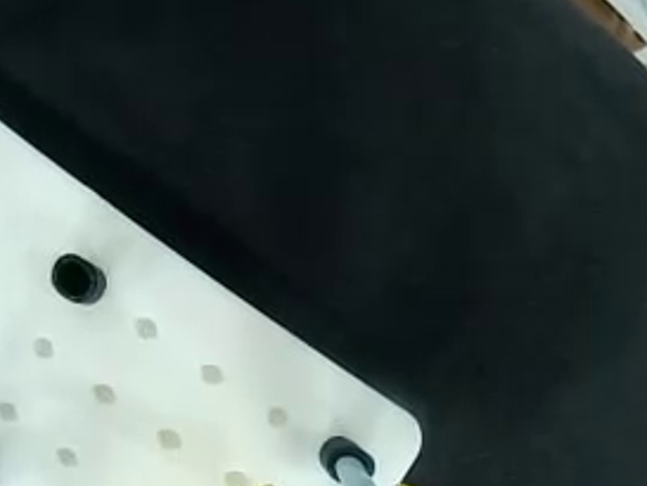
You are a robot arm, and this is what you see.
1. What depth does the camera see the spot at pixel <598, 209> at?
167 mm.
2. Calculate the distance from the spot at pixel <167, 77> to the spot at pixel <441, 363>.
116 mm.
3. The spot at pixel <167, 77>: more than 180 mm from the lens or not?
No.
4. How much extra distance from the camera does the spot at pixel <615, 150> have compared with the spot at pixel <441, 363>?
34 mm.
5. What distance is the spot at pixel <579, 387> from the camera at?
152 mm.
6. the depth at the spot at pixel <385, 200>?
145 mm.
7. Between the spot at pixel <579, 387> and the spot at pixel <598, 209>, how far is it?
66 mm.
